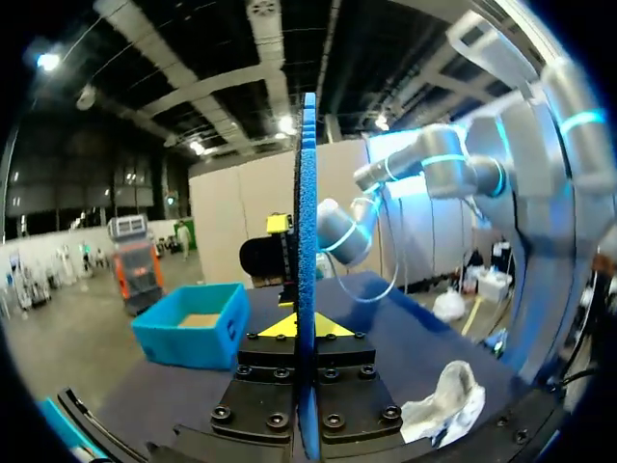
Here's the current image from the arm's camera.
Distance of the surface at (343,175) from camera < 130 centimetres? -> No
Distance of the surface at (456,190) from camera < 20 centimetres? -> No
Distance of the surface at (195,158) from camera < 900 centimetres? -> Yes
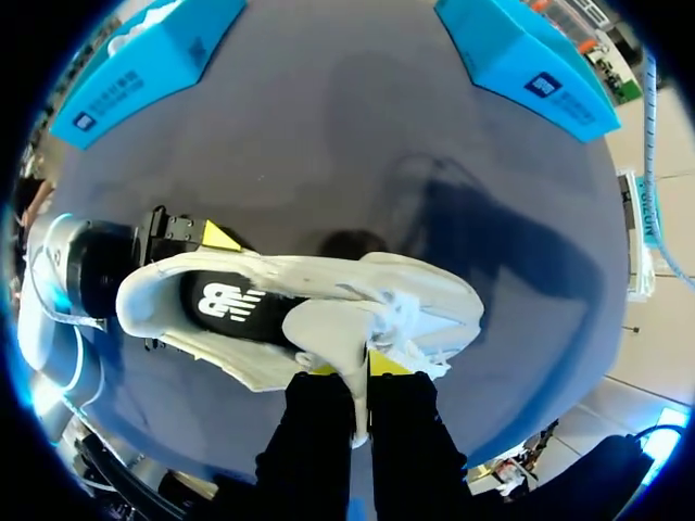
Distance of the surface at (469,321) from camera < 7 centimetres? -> No
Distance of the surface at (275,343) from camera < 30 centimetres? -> Yes
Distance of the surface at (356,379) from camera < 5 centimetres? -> No
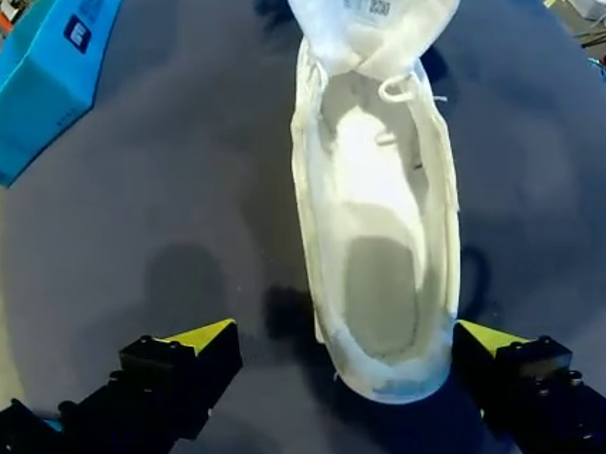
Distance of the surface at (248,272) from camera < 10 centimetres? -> No
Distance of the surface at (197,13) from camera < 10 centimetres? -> No
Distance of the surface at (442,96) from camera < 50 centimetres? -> Yes
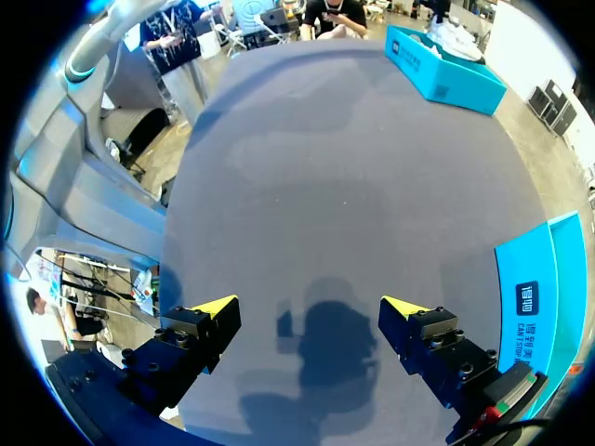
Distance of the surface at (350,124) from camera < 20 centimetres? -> No
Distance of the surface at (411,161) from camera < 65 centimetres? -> Yes
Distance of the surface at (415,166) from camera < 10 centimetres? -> No
